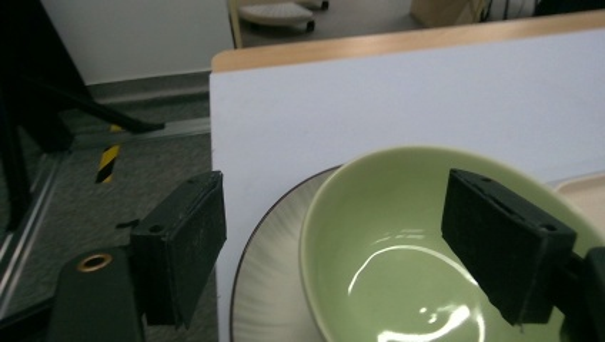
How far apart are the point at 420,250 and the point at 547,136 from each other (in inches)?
7.32

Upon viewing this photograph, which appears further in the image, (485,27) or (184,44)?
(184,44)

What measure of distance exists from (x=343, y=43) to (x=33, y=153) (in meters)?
1.183

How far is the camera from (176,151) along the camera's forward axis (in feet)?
3.603

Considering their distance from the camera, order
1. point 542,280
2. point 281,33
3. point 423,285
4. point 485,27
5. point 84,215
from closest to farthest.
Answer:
point 542,280 → point 423,285 → point 485,27 → point 84,215 → point 281,33

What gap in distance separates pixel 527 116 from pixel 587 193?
0.096 m

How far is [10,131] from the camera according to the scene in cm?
78.9

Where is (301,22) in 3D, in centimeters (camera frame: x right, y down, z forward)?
(-0.6, -80.7, 166.7)

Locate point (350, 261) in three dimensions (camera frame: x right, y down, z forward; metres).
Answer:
(0.027, 0.051, 0.174)

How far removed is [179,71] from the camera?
127.5 cm

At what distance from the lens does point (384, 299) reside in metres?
0.168

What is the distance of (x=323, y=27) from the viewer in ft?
5.873

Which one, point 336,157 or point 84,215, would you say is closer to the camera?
point 336,157

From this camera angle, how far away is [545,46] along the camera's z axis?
15.21 inches

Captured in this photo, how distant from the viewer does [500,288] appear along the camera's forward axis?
0.077 m

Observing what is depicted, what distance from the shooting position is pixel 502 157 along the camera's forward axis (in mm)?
253

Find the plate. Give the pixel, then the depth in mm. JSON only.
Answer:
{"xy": [267, 285], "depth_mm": 165}

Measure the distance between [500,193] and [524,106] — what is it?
283 mm

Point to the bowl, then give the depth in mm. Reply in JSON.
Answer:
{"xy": [400, 235], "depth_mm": 186}
